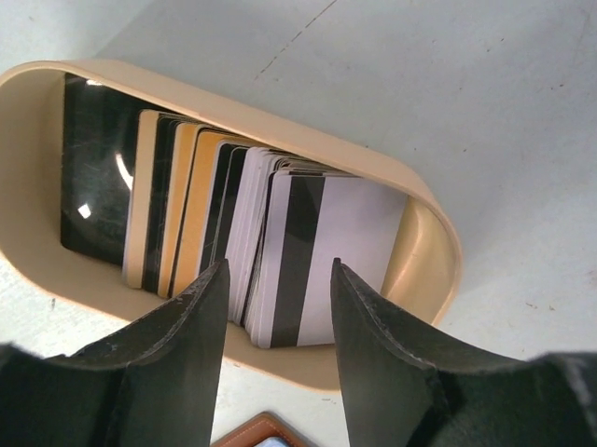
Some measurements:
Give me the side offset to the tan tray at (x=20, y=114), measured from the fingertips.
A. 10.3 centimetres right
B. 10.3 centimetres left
B
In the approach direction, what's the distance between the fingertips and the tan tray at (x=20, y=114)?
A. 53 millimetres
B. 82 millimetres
A
